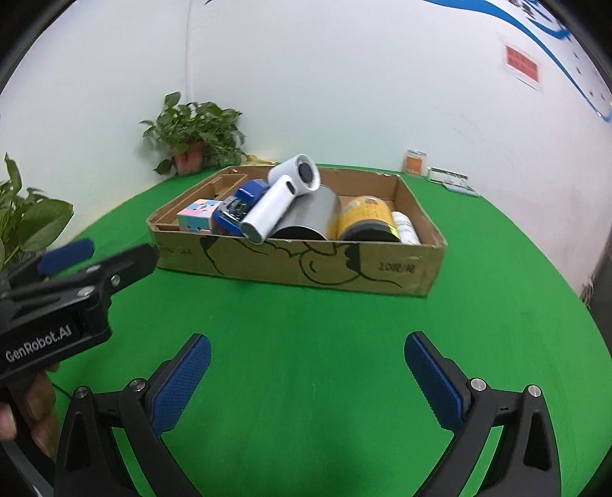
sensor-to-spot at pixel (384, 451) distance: 14.0 cm
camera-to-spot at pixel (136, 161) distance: 68.5 cm
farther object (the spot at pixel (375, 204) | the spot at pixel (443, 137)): the spot at pixel (443, 137)
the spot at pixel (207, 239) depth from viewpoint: 27.8 cm
